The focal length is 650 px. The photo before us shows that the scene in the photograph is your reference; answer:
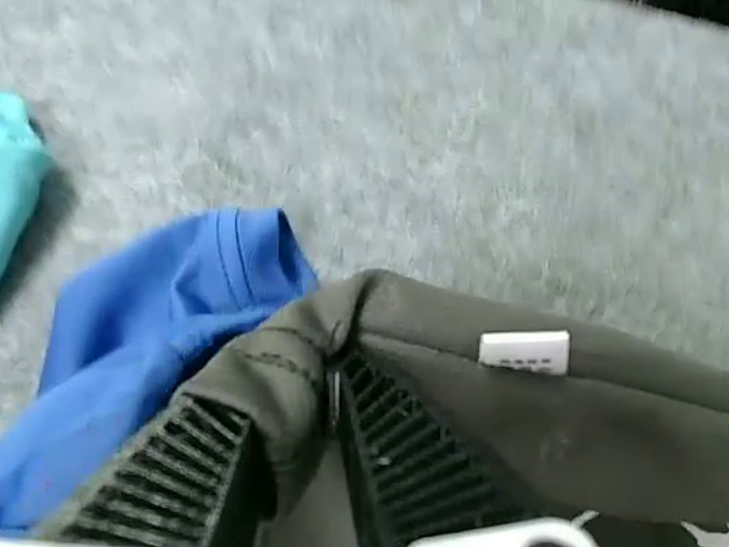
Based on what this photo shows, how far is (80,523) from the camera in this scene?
0.08 m

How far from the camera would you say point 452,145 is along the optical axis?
259mm

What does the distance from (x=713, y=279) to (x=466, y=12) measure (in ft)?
0.47

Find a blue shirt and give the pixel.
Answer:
[137,341]

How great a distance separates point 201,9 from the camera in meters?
0.27

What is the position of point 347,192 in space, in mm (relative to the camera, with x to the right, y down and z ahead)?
(-7, -31, 252)

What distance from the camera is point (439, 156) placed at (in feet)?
0.84

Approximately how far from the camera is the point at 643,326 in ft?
0.80

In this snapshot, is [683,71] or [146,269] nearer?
[146,269]

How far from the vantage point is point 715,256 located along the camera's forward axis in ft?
0.83

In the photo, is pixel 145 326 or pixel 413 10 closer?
pixel 145 326

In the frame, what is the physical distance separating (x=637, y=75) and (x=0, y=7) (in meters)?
0.27

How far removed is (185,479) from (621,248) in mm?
205

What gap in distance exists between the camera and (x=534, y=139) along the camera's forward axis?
26.1 cm

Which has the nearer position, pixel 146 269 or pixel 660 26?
pixel 146 269

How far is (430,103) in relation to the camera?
263 mm

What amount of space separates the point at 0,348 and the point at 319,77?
0.16m

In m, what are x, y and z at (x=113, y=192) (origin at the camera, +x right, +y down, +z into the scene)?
(-0.097, -0.031, 0.248)
